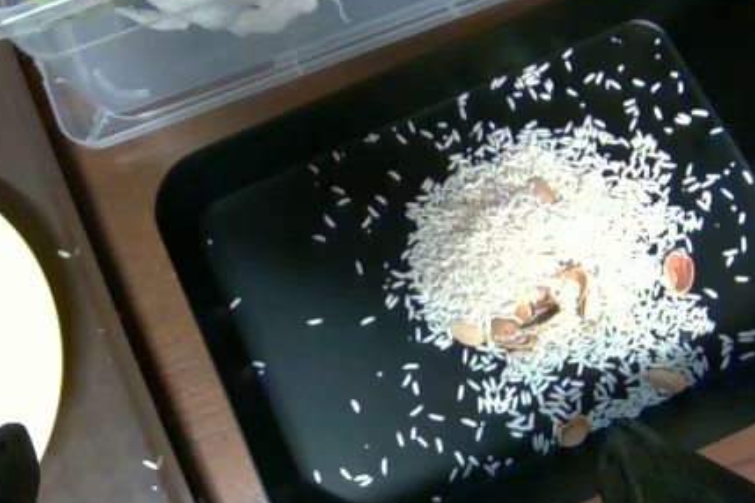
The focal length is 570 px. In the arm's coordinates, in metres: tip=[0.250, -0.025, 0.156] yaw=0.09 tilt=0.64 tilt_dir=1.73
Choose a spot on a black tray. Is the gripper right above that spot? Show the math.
Black tray: at (243, 196)
Where the gripper would land: (328, 418)
Offset right in the picture ≈ -0.040 m
Offset up in the picture ≈ 0.103 m
Picture right, in the arm's axes = (cos(yaw), sin(yaw)) = (cos(0.09), sin(0.09)) = (0.996, 0.090)
Picture up, in the arm's axes = (-sin(yaw), cos(yaw)) = (-0.090, 0.996)
Move = offset right · picture right + offset up · picture up = -0.040 · (0.996, 0.090) + 0.103 · (-0.090, 0.996) = (-0.049, 0.099) m
Goal = tip + move = (0.250, -0.025) + (-0.049, 0.099) = (0.201, 0.074) m
Distance to move = √((-0.049)² + 0.099²) = 0.110 m
Lined up (within 0.02 m)? 0.110 ≥ 0.02, so no
